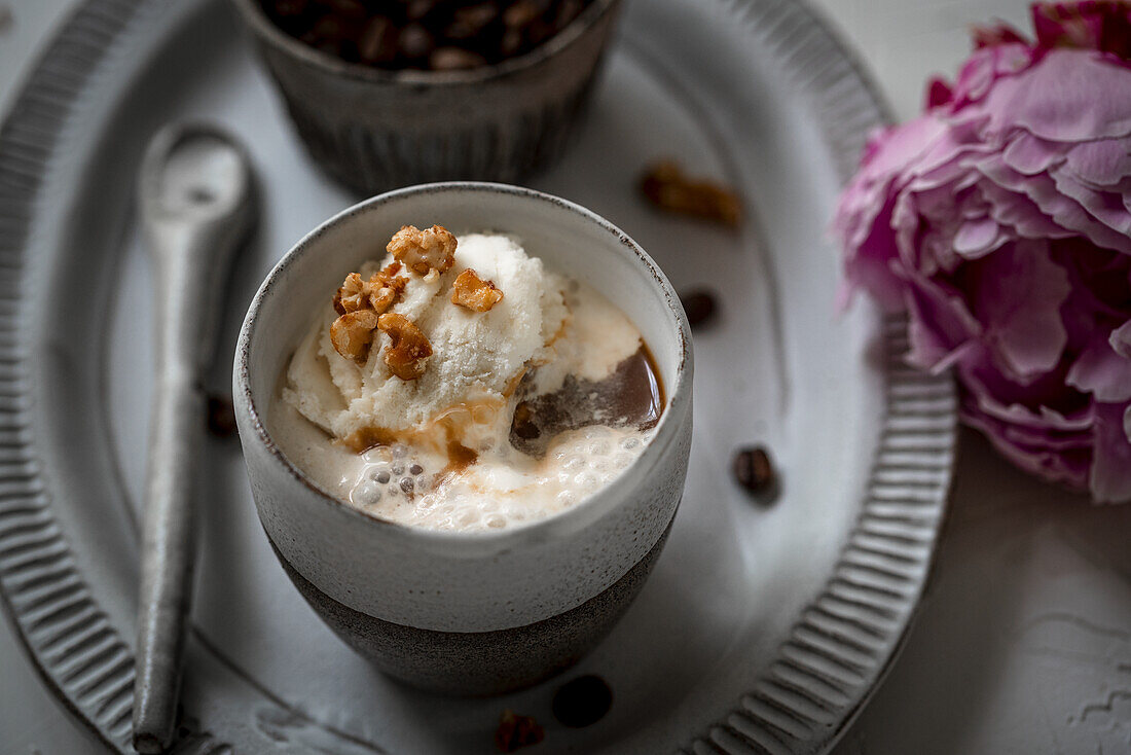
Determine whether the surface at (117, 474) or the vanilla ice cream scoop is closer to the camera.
vanilla ice cream scoop
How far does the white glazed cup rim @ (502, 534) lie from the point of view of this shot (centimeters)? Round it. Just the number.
25
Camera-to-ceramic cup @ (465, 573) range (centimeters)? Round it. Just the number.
26
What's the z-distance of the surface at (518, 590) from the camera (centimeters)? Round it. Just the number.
26
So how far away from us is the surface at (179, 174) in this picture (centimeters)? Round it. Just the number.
38
